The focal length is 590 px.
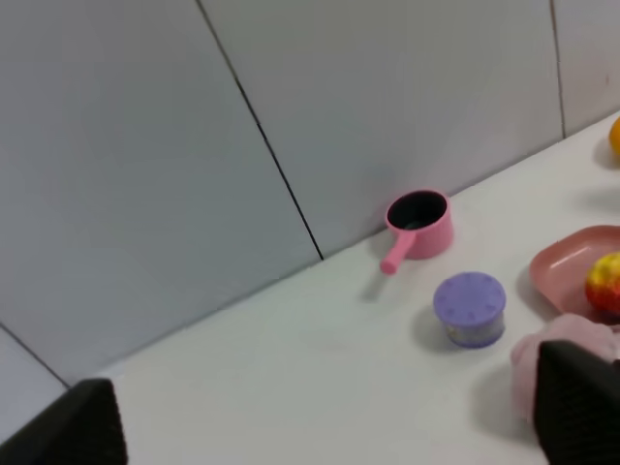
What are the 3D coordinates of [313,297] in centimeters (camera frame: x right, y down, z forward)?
(0.7, 9.6, 81.6)

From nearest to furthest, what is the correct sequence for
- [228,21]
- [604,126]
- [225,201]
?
1. [228,21]
2. [225,201]
3. [604,126]

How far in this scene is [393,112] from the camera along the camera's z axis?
2.551 ft

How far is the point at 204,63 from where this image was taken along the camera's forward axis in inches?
25.73

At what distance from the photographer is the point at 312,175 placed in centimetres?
78.9

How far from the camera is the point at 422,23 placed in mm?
717

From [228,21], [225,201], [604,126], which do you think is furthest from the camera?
[604,126]

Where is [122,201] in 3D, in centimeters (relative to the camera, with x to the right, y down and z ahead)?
(-22.4, -3.4, 71.2)

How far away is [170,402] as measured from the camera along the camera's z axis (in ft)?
2.459

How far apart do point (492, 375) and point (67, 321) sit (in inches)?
21.27

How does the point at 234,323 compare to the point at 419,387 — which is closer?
the point at 419,387

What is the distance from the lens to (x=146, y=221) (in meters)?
0.740

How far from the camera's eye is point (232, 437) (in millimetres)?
681

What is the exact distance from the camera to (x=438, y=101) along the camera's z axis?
0.791 m

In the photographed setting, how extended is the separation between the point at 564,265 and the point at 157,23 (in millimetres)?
542

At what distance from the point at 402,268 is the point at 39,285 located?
470 millimetres

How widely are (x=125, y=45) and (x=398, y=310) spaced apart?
444mm

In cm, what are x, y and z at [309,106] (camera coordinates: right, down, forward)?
(0.1, -15.2, 72.8)

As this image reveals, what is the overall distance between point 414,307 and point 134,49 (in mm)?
445

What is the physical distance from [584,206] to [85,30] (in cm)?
64.3

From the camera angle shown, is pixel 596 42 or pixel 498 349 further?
pixel 596 42

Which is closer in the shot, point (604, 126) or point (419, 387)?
point (419, 387)

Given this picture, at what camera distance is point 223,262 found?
817 millimetres
